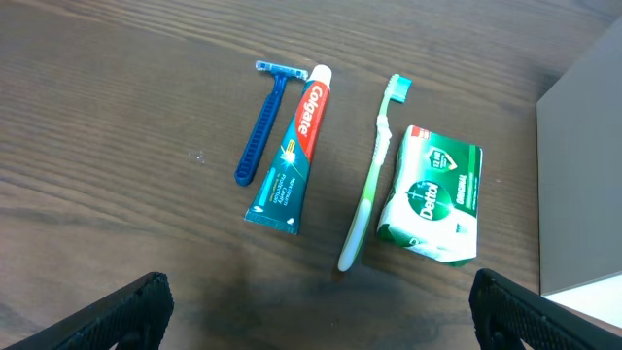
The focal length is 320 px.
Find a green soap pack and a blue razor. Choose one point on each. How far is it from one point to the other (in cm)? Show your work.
Green soap pack: at (429, 218), depth ≈ 18.7 cm
Blue razor: at (284, 72), depth ≈ 27.1 cm
Gap across the image ≈ 14.8 cm
Depth gap = 27.1 - 18.7 = 8.4 cm
Straight-line distance = sqrt(gap across the image^2 + depth gap^2) = sqrt(14.8^2 + 8.4^2) = 17.0 cm
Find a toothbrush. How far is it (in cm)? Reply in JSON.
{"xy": [398, 86], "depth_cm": 27.7}
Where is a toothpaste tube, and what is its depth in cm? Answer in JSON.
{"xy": [275, 210], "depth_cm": 20.3}
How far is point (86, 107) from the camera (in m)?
0.241
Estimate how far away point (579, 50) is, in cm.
34.8
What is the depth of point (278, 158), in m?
0.217
